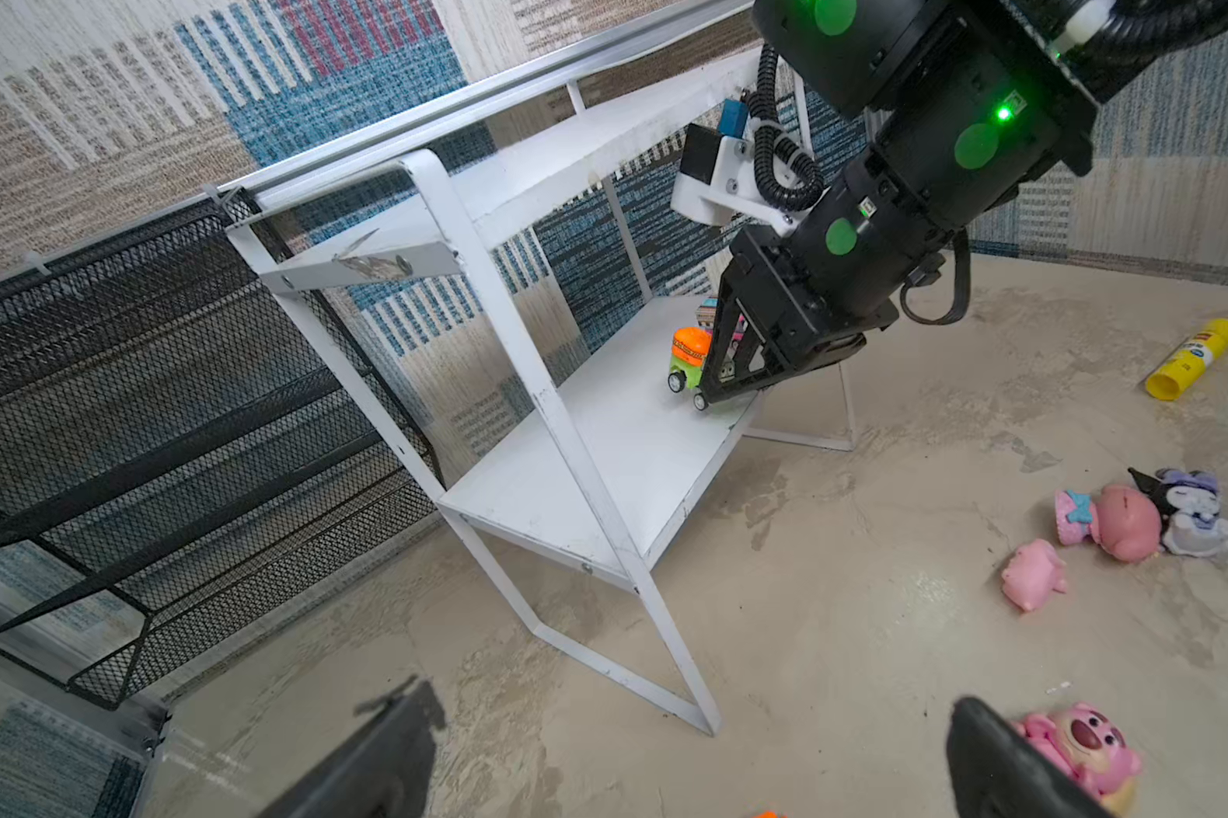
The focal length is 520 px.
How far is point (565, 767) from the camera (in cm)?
38.0
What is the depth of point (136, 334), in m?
0.484
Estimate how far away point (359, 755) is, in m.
0.077
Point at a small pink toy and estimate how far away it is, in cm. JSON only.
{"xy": [1032, 576], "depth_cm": 34.6}
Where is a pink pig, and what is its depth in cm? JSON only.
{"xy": [1073, 738], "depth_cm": 26.8}
